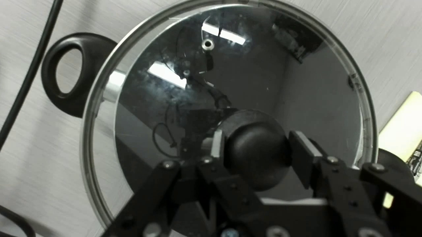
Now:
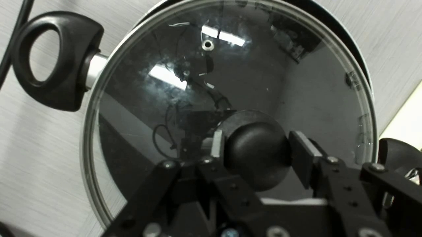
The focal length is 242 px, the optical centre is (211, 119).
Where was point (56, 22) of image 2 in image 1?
[80, 43]
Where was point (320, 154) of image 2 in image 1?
on the gripper
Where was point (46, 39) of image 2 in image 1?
hidden
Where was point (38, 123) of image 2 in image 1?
[56, 127]
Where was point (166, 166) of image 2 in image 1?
on the gripper
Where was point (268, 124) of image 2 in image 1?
moved
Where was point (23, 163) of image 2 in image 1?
[42, 162]
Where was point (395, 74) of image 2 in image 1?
[386, 87]
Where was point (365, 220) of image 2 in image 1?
on the gripper
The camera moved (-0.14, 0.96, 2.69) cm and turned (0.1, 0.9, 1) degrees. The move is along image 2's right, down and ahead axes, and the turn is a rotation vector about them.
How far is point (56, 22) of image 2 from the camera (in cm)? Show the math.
Match in image 1: (80, 43)
Lens distortion: small
Corrected for the turn = (80, 43) rotated by (-0.1, -0.9, -1) degrees = (74, 45)
Disparity in y = 45 - 22 = 23 px
Pixels from centre = 45 - 119 = -74 px
Depth = (focal length * move down - pixels from centre * move ahead) / disparity = (242 * 0.96 - (-74) * 2.69) / 23 = (232.32 - (-199.06)) / 23 = 431.38 / 23 = 18.8 cm
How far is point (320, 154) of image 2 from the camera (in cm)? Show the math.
Match in image 1: it moves with the camera, so can't triangulate
Estimated depth: about 13.4 cm
